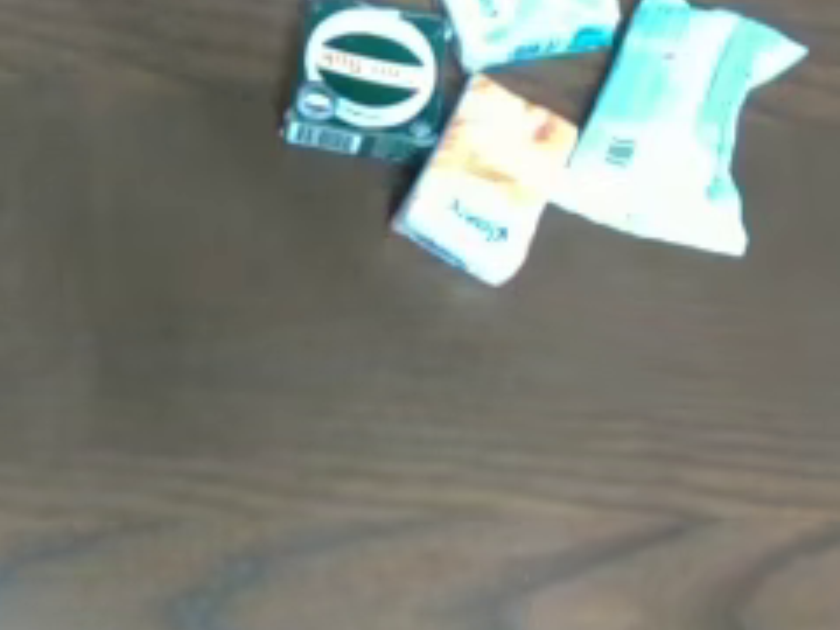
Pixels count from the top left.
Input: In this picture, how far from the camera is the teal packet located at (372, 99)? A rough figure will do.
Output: I'd say 47 cm.
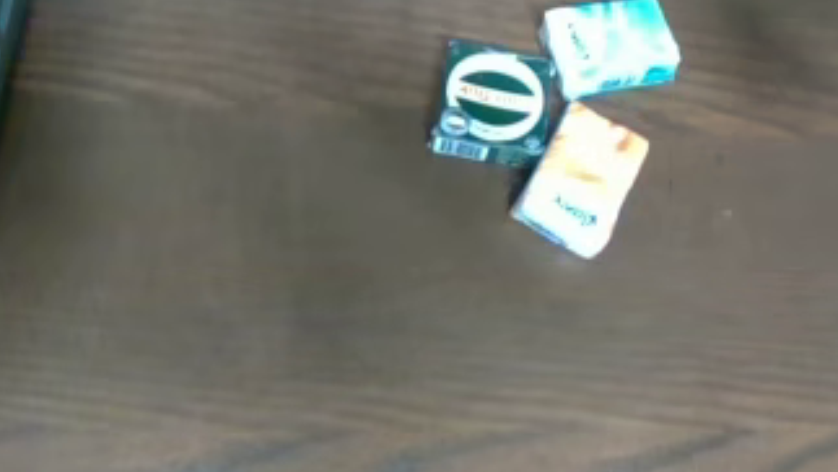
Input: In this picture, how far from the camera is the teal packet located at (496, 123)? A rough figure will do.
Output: I'd say 47 cm.
